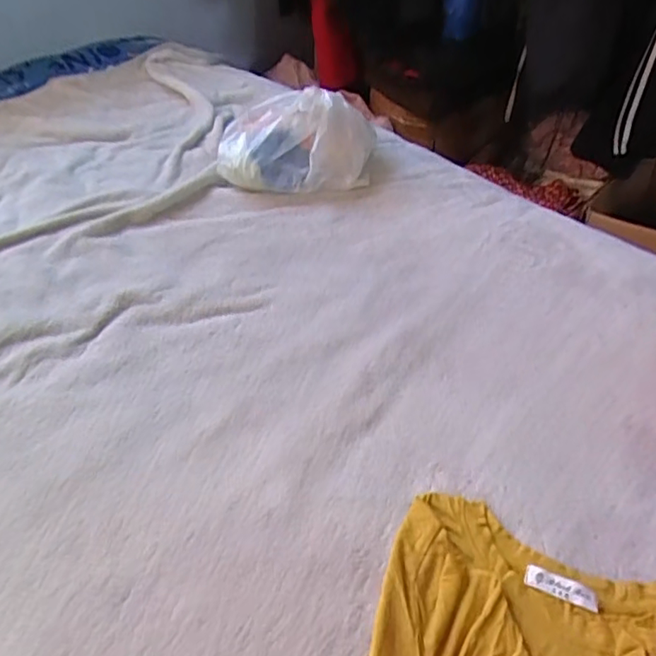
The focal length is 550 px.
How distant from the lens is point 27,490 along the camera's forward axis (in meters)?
0.493

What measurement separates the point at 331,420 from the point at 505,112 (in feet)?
3.731

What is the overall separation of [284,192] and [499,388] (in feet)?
1.433

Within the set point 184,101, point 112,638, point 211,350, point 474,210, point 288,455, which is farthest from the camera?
point 184,101

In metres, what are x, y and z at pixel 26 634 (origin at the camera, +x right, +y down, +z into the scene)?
(-0.227, 0.231, 0.414)

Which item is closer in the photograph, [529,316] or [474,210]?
[529,316]

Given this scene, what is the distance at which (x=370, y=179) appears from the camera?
0.871m

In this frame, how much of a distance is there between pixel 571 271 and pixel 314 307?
35.6 cm

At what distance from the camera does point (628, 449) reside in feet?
1.813

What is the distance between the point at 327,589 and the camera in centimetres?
43.9

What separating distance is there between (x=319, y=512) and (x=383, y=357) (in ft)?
0.664

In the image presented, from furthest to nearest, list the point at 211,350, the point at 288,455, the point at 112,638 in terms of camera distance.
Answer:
the point at 211,350
the point at 288,455
the point at 112,638

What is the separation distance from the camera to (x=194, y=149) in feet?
3.031

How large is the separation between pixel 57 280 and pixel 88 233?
0.312ft

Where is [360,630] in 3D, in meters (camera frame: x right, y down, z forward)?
(0.025, 0.231, 0.420)

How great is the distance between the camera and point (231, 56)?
137.5 cm

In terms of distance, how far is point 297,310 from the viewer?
0.679m

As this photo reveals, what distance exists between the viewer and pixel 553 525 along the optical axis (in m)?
0.486

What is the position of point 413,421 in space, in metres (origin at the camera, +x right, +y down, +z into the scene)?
(0.089, 0.097, 0.568)

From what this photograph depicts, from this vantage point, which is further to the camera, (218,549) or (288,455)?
(288,455)

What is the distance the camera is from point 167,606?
1.409 feet

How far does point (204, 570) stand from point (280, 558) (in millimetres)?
63

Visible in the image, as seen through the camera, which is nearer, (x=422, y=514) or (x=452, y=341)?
(x=422, y=514)
